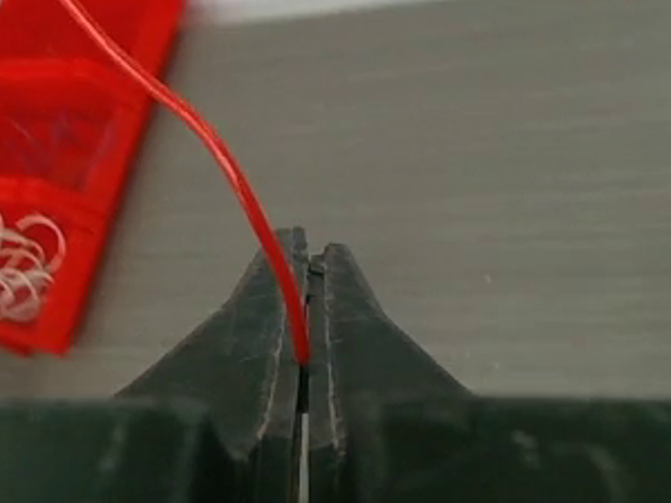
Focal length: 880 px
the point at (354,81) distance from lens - 75.1 centimeters
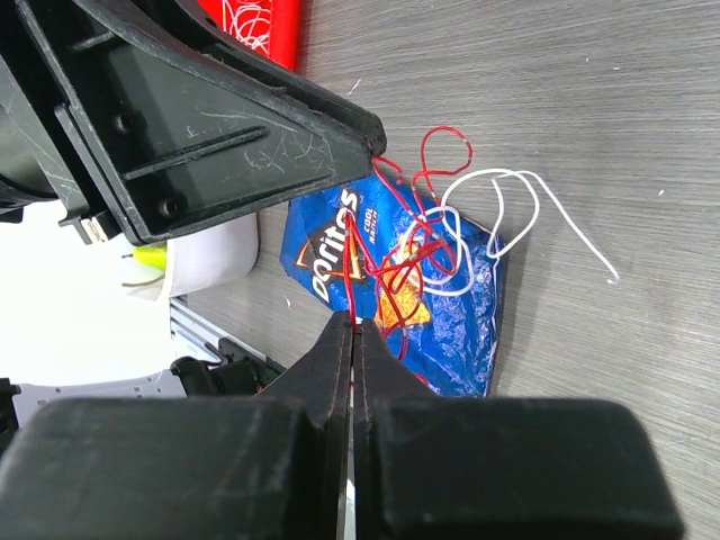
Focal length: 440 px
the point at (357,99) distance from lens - 46.9 centimeters
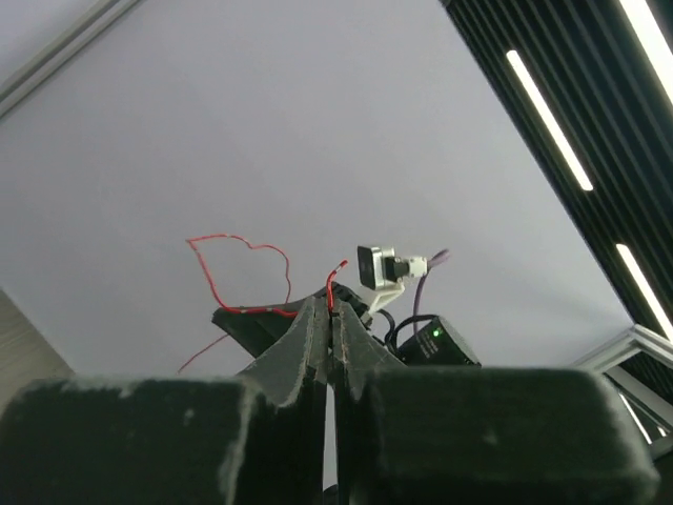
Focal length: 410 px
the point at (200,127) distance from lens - 72.9 centimeters
